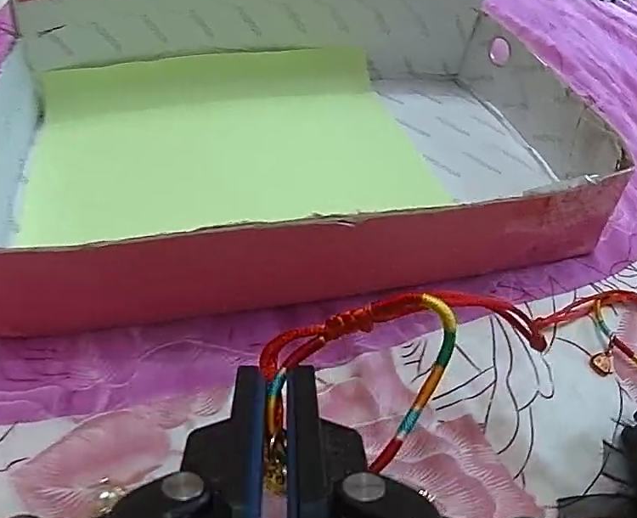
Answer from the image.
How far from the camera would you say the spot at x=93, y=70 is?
0.254 m

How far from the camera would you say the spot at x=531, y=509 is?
0.150 m

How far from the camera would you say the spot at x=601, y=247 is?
0.238 m

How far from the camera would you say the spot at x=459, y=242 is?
0.184 m

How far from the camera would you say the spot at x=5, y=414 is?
0.145 m

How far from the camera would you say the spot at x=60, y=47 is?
0.239 m

